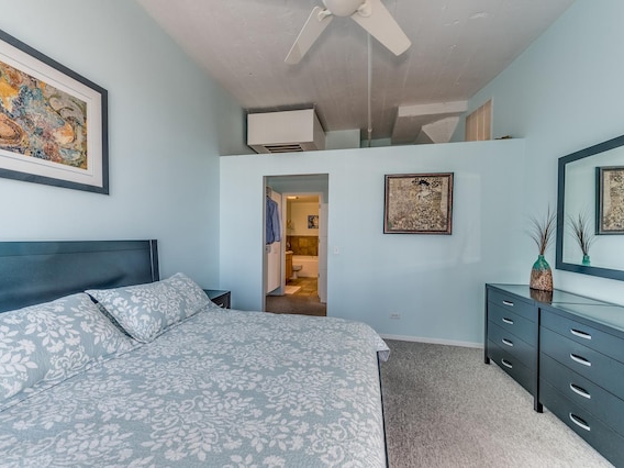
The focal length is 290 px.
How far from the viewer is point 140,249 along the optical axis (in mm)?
2212

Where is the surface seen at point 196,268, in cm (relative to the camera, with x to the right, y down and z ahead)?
(-129, 38, 313)

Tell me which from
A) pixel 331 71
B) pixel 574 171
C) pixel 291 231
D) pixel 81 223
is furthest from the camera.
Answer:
pixel 291 231

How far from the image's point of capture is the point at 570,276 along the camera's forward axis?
7.78ft

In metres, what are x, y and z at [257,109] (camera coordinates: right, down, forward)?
(-0.81, -1.84, 4.21)

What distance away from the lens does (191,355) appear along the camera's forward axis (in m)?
1.40

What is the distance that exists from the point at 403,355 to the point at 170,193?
2775mm

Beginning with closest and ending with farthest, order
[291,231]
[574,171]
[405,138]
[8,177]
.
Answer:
1. [8,177]
2. [574,171]
3. [405,138]
4. [291,231]

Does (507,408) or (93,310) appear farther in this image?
(507,408)

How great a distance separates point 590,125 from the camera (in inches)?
86.4

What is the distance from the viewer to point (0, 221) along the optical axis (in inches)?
55.4

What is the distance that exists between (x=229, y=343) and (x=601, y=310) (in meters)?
2.25

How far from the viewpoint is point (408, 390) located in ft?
7.41

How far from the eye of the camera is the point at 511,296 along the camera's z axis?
2448 millimetres

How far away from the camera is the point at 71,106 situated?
1.73m

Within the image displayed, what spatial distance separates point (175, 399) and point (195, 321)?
937mm

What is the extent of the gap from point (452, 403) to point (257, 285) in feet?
7.84

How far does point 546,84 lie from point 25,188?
3949mm

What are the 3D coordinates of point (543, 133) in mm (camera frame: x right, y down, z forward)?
(2106, -919, 2715)

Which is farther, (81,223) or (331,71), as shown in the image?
(331,71)

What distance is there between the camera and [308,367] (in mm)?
1295

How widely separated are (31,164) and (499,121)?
4.17m
